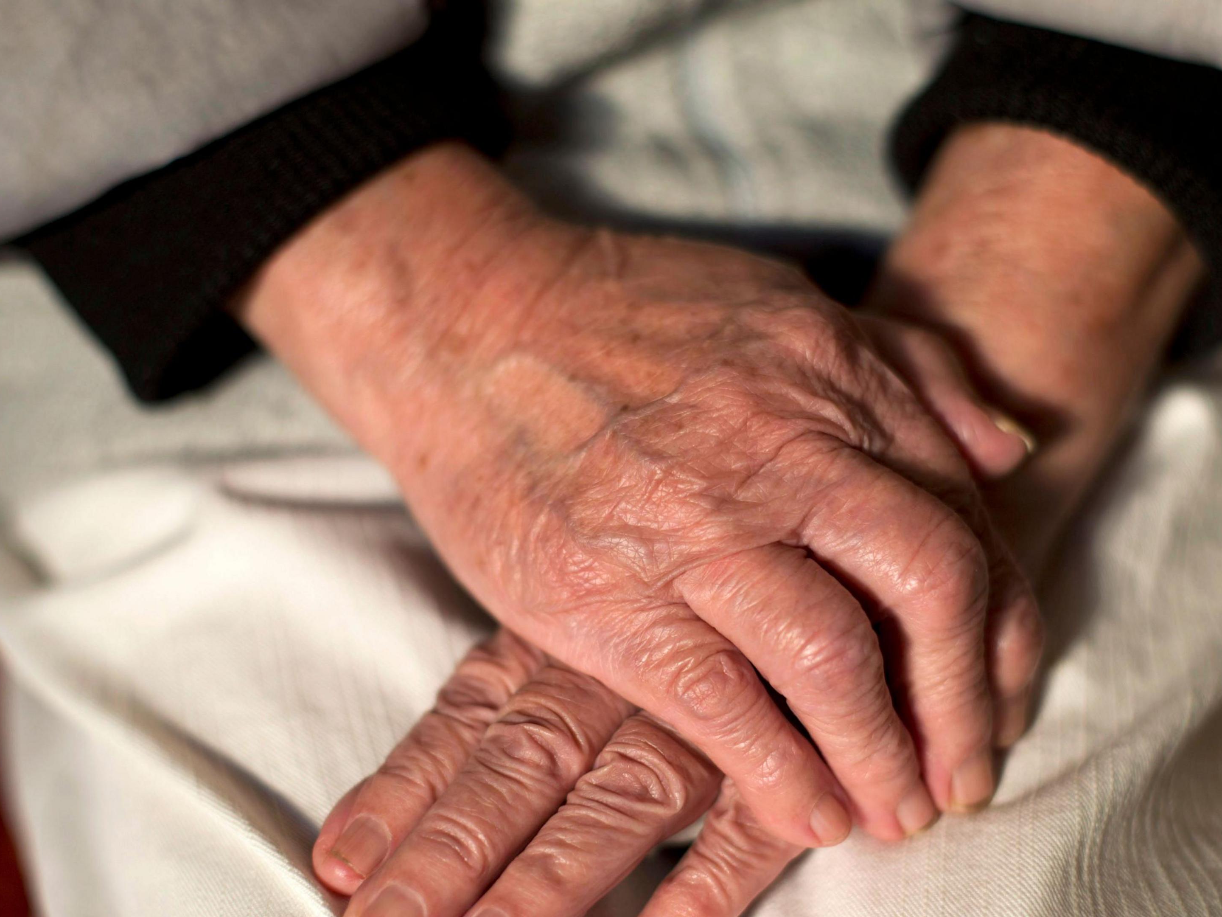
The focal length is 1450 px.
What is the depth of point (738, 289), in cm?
27.8
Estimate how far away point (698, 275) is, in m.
0.283
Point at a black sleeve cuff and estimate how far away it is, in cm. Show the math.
Location: (251, 208)
Opposite edges: (85, 322), (479, 48)
Span in the image = sqrt((479 - 85)**2 + (322 - 48)**2) = 480 px
Physical span ~ 9.8 cm
Distance = focal length * physical span / span in the image = 1450 * 9.8 / 480 = 29.6 cm
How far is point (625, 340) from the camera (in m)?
0.274
